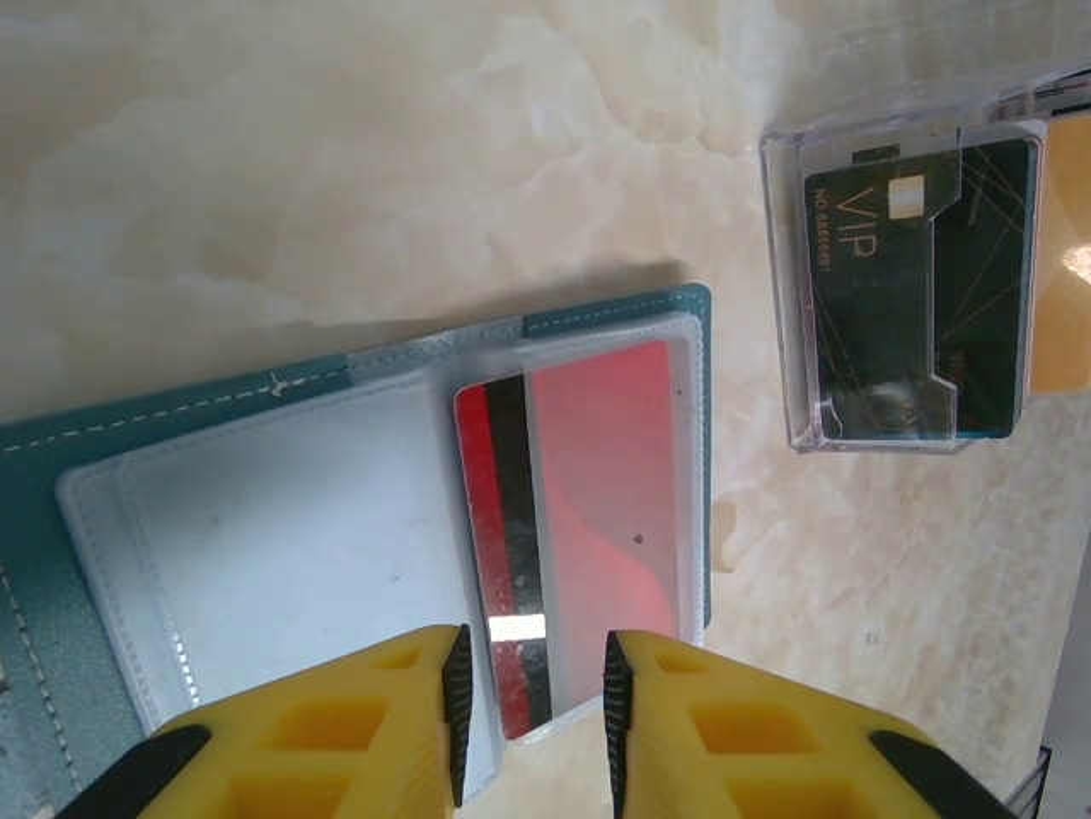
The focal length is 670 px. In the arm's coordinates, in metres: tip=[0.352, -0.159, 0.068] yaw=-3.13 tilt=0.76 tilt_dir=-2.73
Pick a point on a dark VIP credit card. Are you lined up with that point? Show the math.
Dark VIP credit card: pixel (917, 268)
Going straight down, the gripper lands at: (388, 566)
Error right in the image ≈ 0.154 m
Error up in the image ≈ 0.058 m
Image right, in the arm's axes = (cos(yaw), sin(yaw)) = (cos(-3.13), sin(-3.13)) = (-1.000, -0.012)
Image up, in the arm's axes = (-sin(yaw), cos(yaw)) = (0.012, -1.000)
Move = error right × image right + error up × image up = 0.154 × (-1.000, -0.012) + 0.058 × (0.012, -1.000) = (-0.153, -0.060) m
Target = tip + move = (0.352, -0.159) + (-0.153, -0.060) = (0.199, -0.219) m
Distance to move = √((-0.153)² + (-0.060)²) = 0.164 m
Lined up (within 0.02 m)? 0.164 ≥ 0.02, so no
